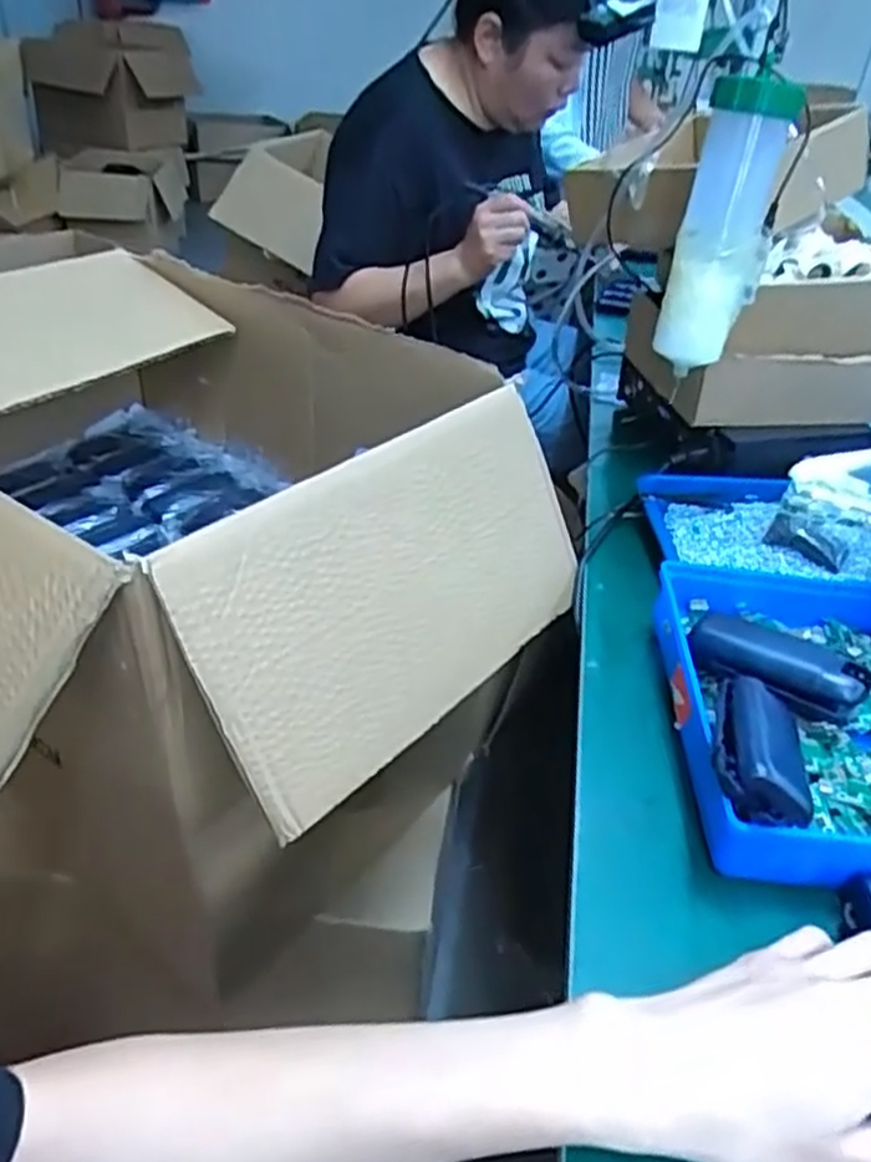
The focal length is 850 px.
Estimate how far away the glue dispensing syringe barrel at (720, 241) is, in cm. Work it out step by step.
Endpoints: (766, 69), (690, 369)
Real span ≈ 22.6 cm
Apparent span = √((766 − 690)² + (369 − 69)²) = 309 px
Depth = focal length × real span / apparent span = 850 × 22.6 / 309 = 62.2 cm
